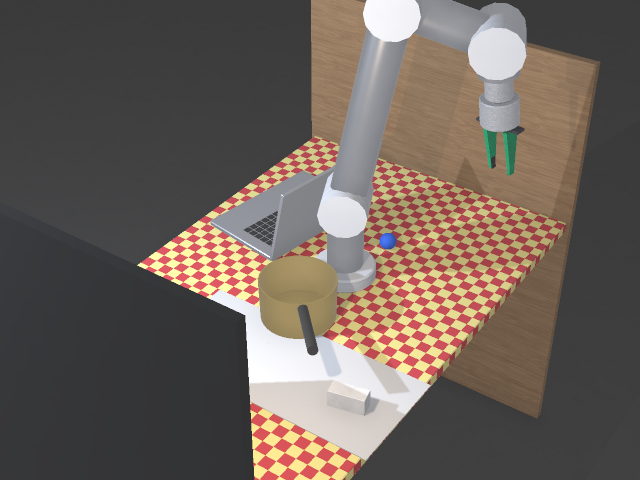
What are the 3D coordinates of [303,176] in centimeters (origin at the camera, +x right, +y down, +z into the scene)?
(-4.3, -16.4, 270.6)

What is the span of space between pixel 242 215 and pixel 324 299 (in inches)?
18.84

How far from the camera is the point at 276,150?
412.8 cm

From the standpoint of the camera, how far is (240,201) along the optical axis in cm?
263.3

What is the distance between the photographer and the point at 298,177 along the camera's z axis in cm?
270.2

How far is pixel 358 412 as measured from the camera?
202.3 centimetres

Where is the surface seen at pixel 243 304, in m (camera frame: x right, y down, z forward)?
(-0.168, 0.142, 2.298)

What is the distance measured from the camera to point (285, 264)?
2.29 meters

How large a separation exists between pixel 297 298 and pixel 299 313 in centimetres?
18.3

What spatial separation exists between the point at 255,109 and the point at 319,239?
1997mm

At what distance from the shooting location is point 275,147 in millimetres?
4147

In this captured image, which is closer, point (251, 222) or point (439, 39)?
point (439, 39)

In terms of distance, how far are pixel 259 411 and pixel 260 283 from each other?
1.031 feet

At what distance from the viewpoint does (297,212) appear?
2.37 meters

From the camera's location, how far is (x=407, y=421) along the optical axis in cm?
292.9

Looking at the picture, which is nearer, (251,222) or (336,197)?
(336,197)

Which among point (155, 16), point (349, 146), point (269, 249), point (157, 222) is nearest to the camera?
point (349, 146)
